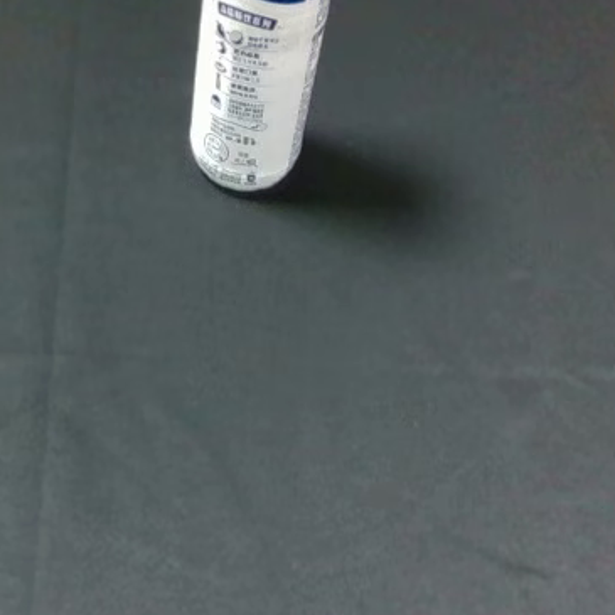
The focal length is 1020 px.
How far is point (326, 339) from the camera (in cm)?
41.4
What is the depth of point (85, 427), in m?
0.386
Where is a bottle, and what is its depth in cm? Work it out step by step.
Position in the image: (262, 16)
Endpoints: (197, 72), (312, 83)
Span in the image = sqrt((312 - 197)^2 + (83 - 72)^2) = 116 px
Physical span ≈ 4.7 cm
Depth = focal length * physical span / span in the image = 1020 * 4.7 / 116 = 41.3 cm
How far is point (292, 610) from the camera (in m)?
0.353
